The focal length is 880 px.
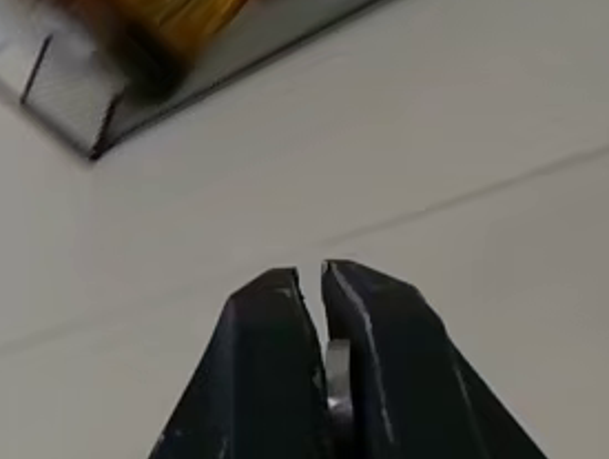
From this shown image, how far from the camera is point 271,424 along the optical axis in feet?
0.226

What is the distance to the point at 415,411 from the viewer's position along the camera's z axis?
2.83 inches

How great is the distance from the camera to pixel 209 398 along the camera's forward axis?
0.074 metres

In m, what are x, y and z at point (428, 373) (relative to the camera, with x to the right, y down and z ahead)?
(0.010, 0.012, 0.076)

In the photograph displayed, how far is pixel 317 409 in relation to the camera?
0.071 metres

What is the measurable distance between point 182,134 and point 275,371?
46.3 cm

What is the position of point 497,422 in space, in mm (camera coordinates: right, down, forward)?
(16, 16, 73)

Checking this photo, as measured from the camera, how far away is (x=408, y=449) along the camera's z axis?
6.8 centimetres

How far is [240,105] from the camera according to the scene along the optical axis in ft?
1.647

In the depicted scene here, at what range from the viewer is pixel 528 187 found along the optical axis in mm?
334

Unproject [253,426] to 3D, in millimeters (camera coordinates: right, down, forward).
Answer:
(-4, 15, 68)

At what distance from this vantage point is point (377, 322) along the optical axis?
0.082 meters

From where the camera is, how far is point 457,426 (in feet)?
0.234
